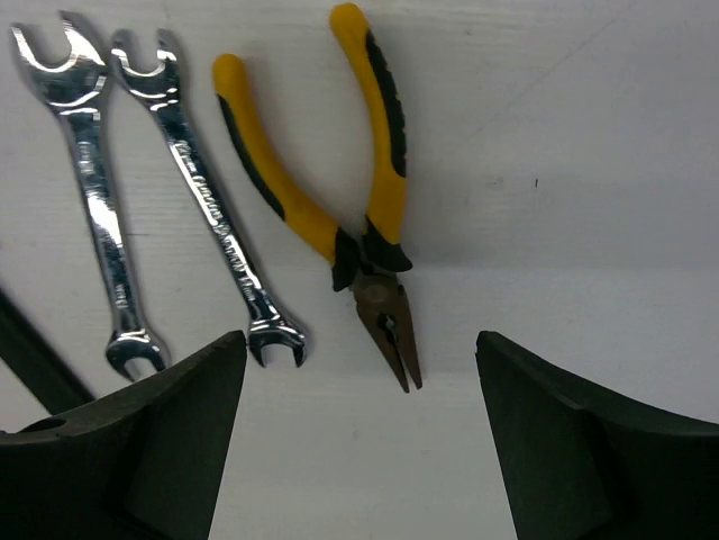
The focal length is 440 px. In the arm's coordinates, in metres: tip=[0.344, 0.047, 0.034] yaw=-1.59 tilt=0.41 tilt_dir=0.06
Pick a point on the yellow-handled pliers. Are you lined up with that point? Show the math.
Yellow-handled pliers: pixel (365, 269)
Going straight down, the gripper lands at: (362, 290)
Offset right in the picture ≈ 0.001 m
Offset up in the picture ≈ 0.009 m
Picture right, in the arm's axes = (cos(yaw), sin(yaw)) = (cos(-1.59), sin(-1.59)) = (-0.019, -1.000)
Picture up, in the arm's axes = (-sin(yaw), cos(yaw)) = (1.000, -0.019)
Move = offset right * picture right + offset up * picture up = 0.001 * (-0.019, -1.000) + 0.009 * (1.000, -0.019) = (0.009, -0.001) m
New position = tip + move = (0.344, 0.047) + (0.009, -0.001) = (0.353, 0.046) m
Length of the move = sqrt(0.009^2 + (-0.001)^2) = 0.009 m
Lined up (within 0.02 m)? 0.009 < 0.02, so yes
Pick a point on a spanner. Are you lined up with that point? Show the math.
Spanner: pixel (71, 84)
Going straight down, the gripper lands at: (362, 290)
Offset right in the picture ≈ -0.106 m
Offset up in the picture ≈ 0.080 m
Picture right, in the arm's axes = (cos(yaw), sin(yaw)) = (cos(-1.59), sin(-1.59)) = (-0.019, -1.000)
Picture up, in the arm's axes = (-sin(yaw), cos(yaw)) = (1.000, -0.019)
Move = offset right * picture right + offset up * picture up = -0.106 * (-0.019, -1.000) + 0.080 * (1.000, -0.019) = (0.082, 0.104) m
New position = tip + move = (0.344, 0.047) + (0.082, 0.104) = (0.426, 0.151) m
Length of the move = sqrt(0.082^2 + 0.104^2) = 0.132 m
Lined up (within 0.02 m)? 0.132 >= 0.02, so no
